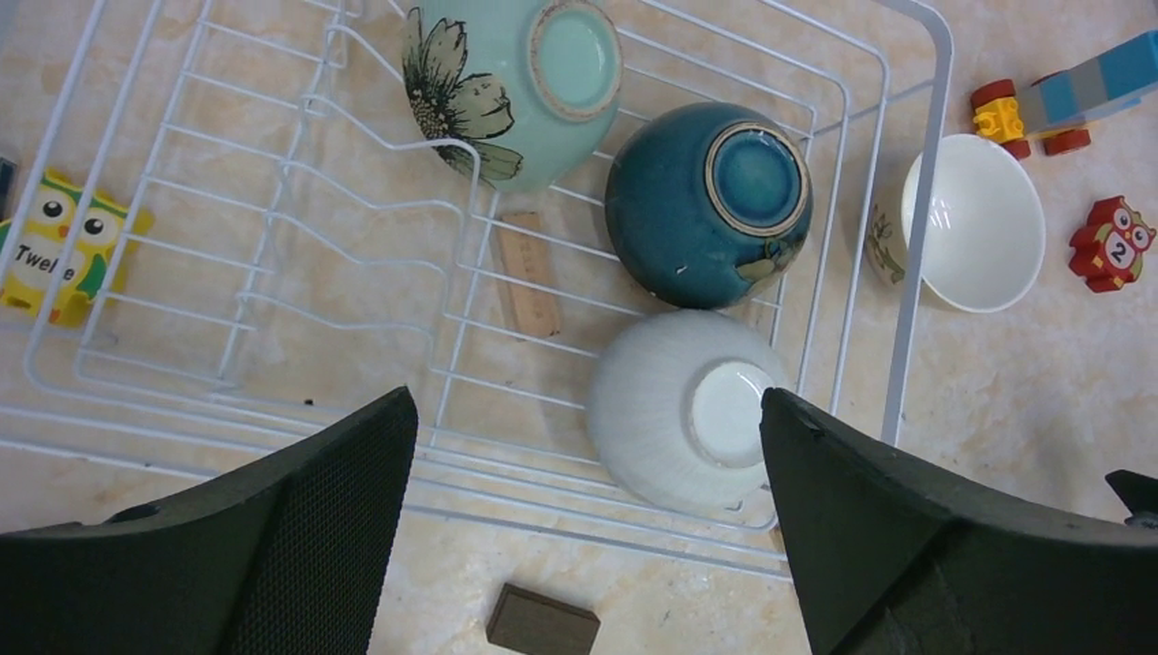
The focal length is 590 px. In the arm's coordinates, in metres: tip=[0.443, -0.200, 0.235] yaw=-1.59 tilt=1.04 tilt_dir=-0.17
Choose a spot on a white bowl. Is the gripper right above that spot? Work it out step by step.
White bowl: at (684, 410)
Going straight down, the gripper lands at: (499, 411)
Gap right in the picture ≈ 0.079 m
Gap up in the picture ≈ 0.001 m
Picture right, in the arm's axes = (cos(yaw), sin(yaw)) = (cos(-1.59), sin(-1.59)) = (-0.019, -1.000)
Picture up, in the arm's axes = (-sin(yaw), cos(yaw)) = (1.000, -0.019)
Move = gap right * picture right + gap up * picture up = 0.079 * (-0.019, -1.000) + 0.001 * (1.000, -0.019) = (-0.001, -0.079) m
Target = tip + move = (0.443, -0.200) + (-0.001, -0.079) = (0.442, -0.279) m
Distance to move = sqrt((-0.001)^2 + (-0.079)^2) = 0.079 m
Lined up (within 0.02 m)? 0.079 >= 0.02, so no
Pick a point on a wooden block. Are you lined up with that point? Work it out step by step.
Wooden block: at (527, 273)
Going straight down, the gripper lands at: (499, 411)
Gap right in the picture ≈ 0.012 m
Gap up in the picture ≈ 0.081 m
Picture right, in the arm's axes = (cos(yaw), sin(yaw)) = (cos(-1.59), sin(-1.59)) = (-0.019, -1.000)
Picture up, in the arm's axes = (-sin(yaw), cos(yaw)) = (1.000, -0.019)
Move = gap right * picture right + gap up * picture up = 0.012 * (-0.019, -1.000) + 0.081 * (1.000, -0.019) = (0.081, -0.014) m
Target = tip + move = (0.443, -0.200) + (0.081, -0.014) = (0.524, -0.214) m
Distance to move = sqrt(0.081^2 + (-0.014)^2) = 0.082 m
Lined up (within 0.02 m)? 0.082 >= 0.02, so no
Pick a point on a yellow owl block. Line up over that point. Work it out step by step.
Yellow owl block: at (55, 244)
Going straight down, the gripper lands at: (499, 411)
Gap right in the picture ≈ -0.223 m
Gap up in the picture ≈ 0.078 m
Picture right, in the arm's axes = (cos(yaw), sin(yaw)) = (cos(-1.59), sin(-1.59)) = (-0.019, -1.000)
Picture up, in the arm's axes = (-sin(yaw), cos(yaw)) = (1.000, -0.019)
Move = gap right * picture right + gap up * picture up = -0.223 * (-0.019, -1.000) + 0.078 * (1.000, -0.019) = (0.082, 0.222) m
Target = tip + move = (0.443, -0.200) + (0.082, 0.222) = (0.525, 0.022) m
Distance to move = sqrt(0.082^2 + 0.222^2) = 0.237 m
Already lined up (within 0.02 m)? 0.237 >= 0.02, so no
